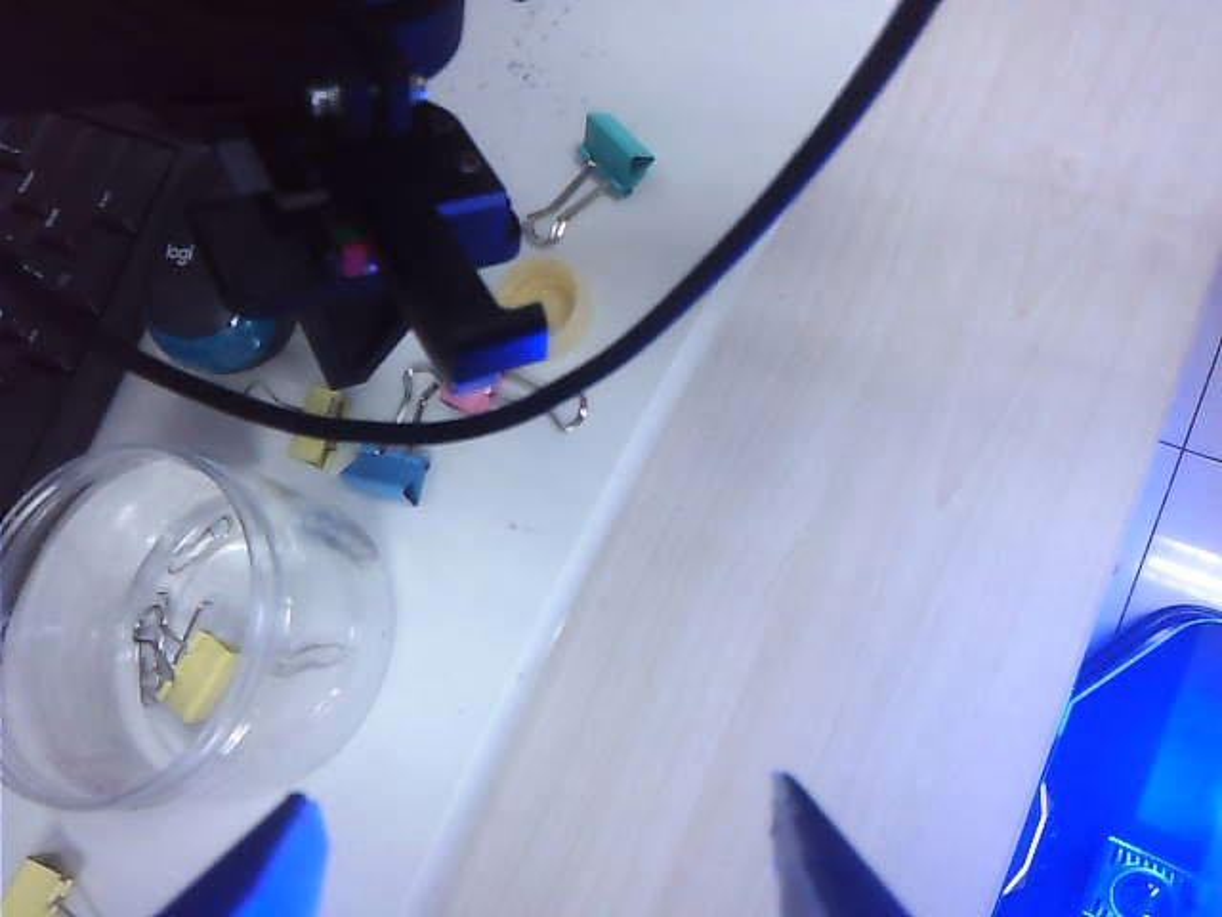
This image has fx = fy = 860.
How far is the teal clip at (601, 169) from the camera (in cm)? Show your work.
Physical size ≈ 4.4 cm
Opposite edges: (558, 242), (626, 129)
Size in pixels = √((626 − 558)² + (242 − 129)²) = 132 px
Depth = focal length × physical size ÷ size in pixels = 860 × 4.4 ÷ 132 = 28.7 cm
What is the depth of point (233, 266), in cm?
15.9
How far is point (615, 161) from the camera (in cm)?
29.7
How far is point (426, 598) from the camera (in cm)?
28.3
